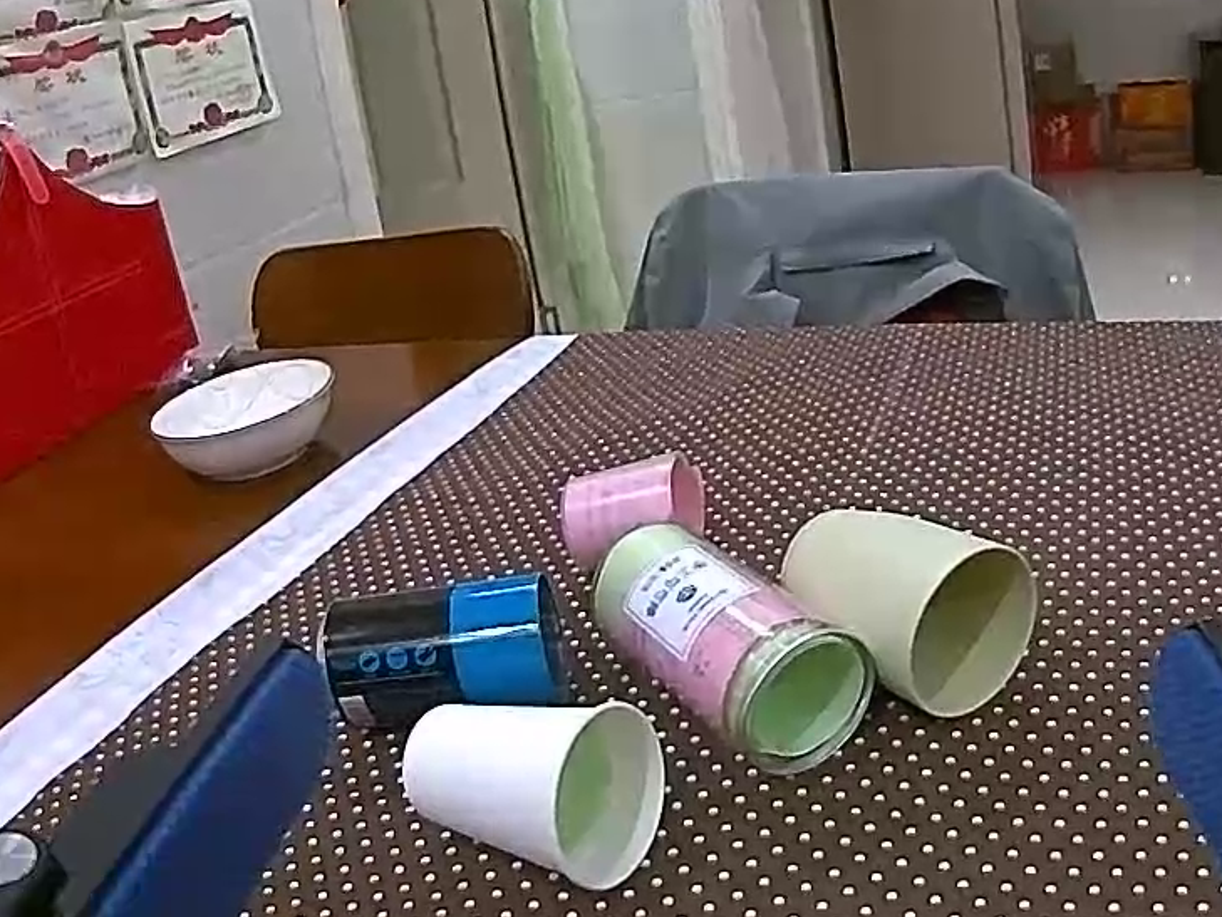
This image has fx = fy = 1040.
* **Euclidean distance the pink cup located at <632, 498> to the white paper cup located at <537, 787>:** 0.232 m
* **the pale green cup located at <914, 606> width (real):** 0.069 m
* **the pale green cup located at <914, 606> len:** 0.118 m
* **the pink cup located at <632, 498> depth:** 0.555 m
